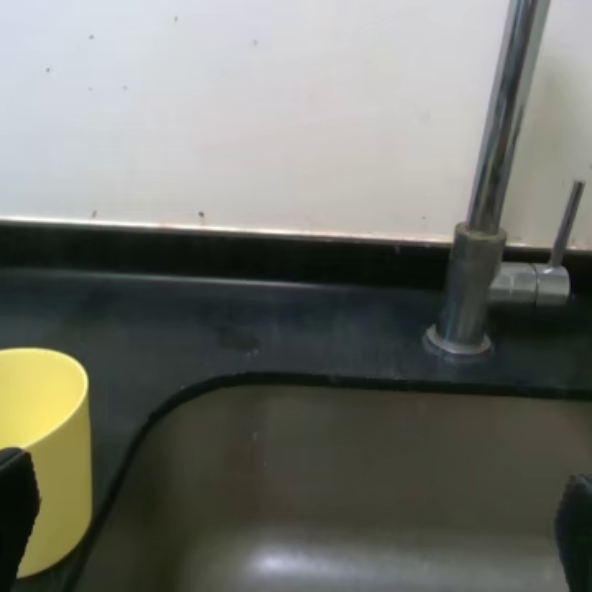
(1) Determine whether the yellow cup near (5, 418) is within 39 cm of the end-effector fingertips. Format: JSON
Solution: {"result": true}
